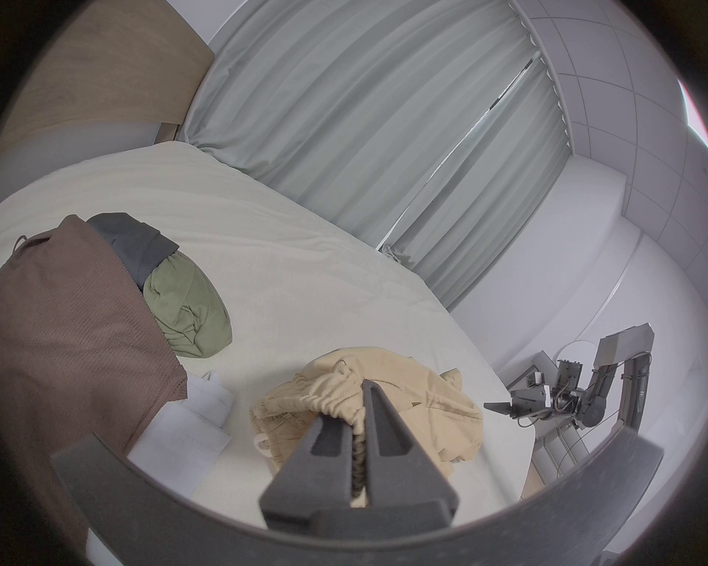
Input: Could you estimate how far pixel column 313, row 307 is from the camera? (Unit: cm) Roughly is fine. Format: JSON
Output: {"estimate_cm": 39}
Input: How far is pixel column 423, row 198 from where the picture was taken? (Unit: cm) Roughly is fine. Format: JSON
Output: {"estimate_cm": 123}
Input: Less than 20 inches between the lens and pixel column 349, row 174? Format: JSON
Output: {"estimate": false}
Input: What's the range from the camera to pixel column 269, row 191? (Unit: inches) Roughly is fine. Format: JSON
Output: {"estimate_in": 34}
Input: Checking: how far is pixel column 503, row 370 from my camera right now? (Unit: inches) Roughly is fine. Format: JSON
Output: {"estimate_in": 70}
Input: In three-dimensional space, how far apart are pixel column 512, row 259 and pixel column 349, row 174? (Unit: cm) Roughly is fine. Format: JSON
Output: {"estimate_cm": 193}
